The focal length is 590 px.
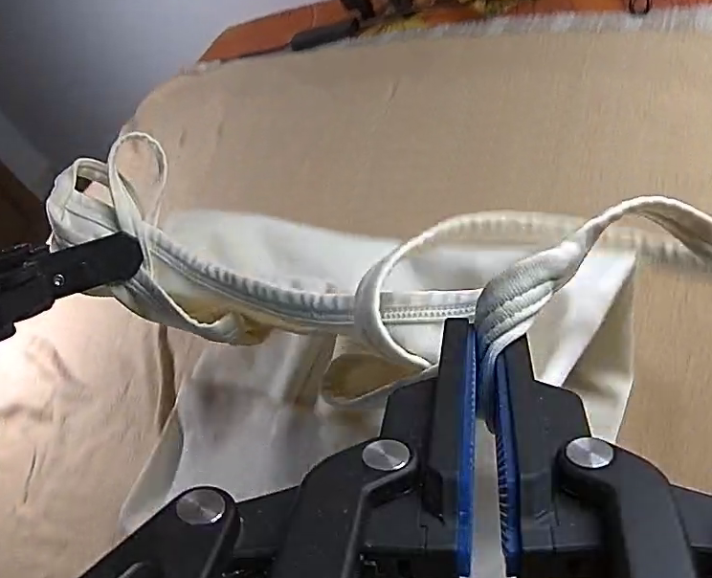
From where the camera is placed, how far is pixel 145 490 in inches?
11.67

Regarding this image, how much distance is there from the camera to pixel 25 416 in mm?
406

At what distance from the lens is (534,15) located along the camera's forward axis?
0.35 m

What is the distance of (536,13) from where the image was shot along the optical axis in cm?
35.5

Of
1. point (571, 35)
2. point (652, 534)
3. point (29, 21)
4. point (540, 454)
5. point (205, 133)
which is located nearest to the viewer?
point (652, 534)

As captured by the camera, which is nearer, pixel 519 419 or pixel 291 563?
pixel 291 563

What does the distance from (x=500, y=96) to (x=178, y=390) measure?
0.25m

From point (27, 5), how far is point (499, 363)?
44.06 inches

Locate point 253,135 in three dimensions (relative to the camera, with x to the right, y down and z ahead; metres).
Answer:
(-0.081, -0.114, 0.437)

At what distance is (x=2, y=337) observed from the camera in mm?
198

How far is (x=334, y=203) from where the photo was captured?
13.58 inches

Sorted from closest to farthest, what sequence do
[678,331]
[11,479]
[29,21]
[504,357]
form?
[504,357]
[678,331]
[11,479]
[29,21]

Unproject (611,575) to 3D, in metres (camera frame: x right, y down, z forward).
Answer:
(0.027, 0.035, 0.058)

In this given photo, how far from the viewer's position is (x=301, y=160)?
38.7 centimetres

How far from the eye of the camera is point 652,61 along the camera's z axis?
276 mm

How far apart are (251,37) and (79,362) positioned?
387 mm

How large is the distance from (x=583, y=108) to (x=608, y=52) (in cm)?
4.9

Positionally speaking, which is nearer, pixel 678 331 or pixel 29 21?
pixel 678 331

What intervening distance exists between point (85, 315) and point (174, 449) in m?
0.18

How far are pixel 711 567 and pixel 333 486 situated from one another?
5.1 centimetres

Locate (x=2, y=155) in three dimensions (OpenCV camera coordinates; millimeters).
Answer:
(-1056, -327, 1473)

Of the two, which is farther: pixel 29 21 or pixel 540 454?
pixel 29 21

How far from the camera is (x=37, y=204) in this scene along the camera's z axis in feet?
5.12
